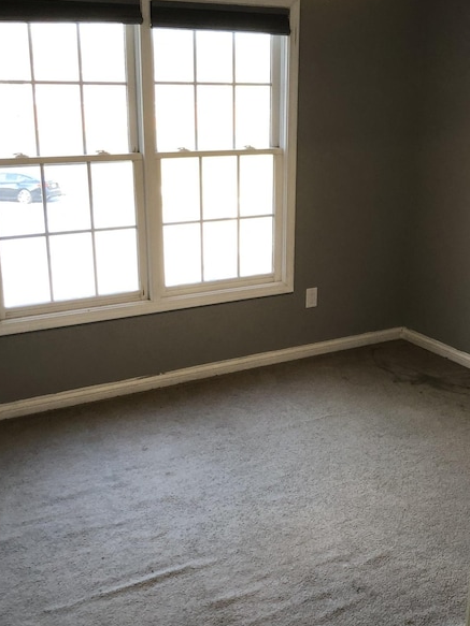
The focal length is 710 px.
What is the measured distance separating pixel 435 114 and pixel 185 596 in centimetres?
336

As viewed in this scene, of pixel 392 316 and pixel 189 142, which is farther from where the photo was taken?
pixel 392 316

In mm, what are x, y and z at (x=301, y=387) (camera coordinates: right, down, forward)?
(397, 442, 4211)

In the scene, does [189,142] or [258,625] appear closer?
[258,625]

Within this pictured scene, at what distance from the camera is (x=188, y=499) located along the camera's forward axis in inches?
122

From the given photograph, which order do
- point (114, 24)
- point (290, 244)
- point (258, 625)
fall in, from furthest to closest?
point (290, 244) → point (114, 24) → point (258, 625)

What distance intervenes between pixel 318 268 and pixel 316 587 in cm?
240

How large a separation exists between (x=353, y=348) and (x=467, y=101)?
173 centimetres

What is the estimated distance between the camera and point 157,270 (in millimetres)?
4046

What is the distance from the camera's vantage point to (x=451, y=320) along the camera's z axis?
15.2 feet

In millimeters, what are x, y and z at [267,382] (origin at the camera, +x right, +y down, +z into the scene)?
(195, 420, 4262)

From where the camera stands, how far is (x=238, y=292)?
4.32 m

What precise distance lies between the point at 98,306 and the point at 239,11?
1787 millimetres

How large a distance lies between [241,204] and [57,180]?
1.08 m

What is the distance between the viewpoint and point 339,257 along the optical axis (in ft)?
15.1

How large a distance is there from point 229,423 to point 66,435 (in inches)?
33.1

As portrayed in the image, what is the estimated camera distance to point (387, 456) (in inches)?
135

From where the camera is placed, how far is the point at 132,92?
3.77 metres

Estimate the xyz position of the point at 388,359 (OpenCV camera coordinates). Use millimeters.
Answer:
(1015, 305, 4648)

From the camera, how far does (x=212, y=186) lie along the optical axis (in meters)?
4.12

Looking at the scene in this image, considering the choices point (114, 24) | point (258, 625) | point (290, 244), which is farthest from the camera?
point (290, 244)

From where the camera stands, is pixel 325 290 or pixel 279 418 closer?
pixel 279 418

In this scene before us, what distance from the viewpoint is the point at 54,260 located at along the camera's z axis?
3.83 m
